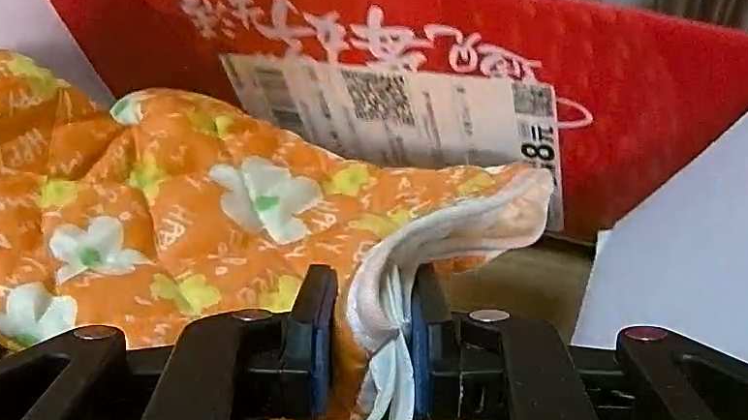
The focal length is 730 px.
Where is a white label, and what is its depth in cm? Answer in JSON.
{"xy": [353, 111], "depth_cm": 27.0}
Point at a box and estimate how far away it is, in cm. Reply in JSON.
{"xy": [627, 103], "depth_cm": 21.6}
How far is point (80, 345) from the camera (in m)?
0.08
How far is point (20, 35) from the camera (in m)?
0.29
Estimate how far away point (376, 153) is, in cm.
28.2
